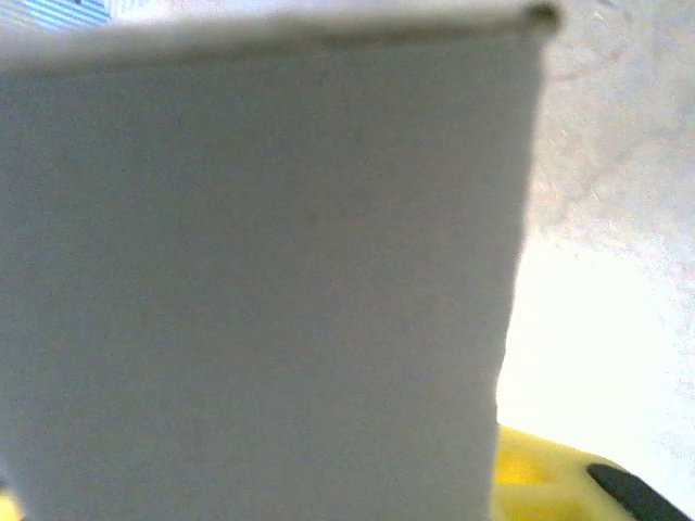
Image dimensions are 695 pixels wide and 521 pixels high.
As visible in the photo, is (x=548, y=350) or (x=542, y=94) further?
(x=548, y=350)

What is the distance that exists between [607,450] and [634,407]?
0.150 feet

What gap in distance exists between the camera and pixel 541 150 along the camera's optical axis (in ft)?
0.368

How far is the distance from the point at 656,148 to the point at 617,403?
0.104m

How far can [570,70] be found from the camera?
0.304ft

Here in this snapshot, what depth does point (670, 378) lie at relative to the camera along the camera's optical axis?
0.124m

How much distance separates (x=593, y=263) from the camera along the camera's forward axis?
12.1 cm

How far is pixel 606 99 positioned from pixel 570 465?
74 mm

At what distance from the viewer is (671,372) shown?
0.122 meters

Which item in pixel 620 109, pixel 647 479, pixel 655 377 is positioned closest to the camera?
pixel 620 109

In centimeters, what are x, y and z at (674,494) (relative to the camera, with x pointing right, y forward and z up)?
(12.4, 15.8, -8.6)

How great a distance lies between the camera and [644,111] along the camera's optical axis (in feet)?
0.280

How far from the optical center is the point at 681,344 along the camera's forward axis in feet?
0.371

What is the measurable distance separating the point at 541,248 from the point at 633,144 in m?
0.049

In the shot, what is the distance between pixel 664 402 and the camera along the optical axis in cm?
13.2

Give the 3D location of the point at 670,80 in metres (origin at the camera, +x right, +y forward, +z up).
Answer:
(0.061, 0.079, 0.034)

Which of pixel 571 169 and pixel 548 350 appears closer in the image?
pixel 571 169
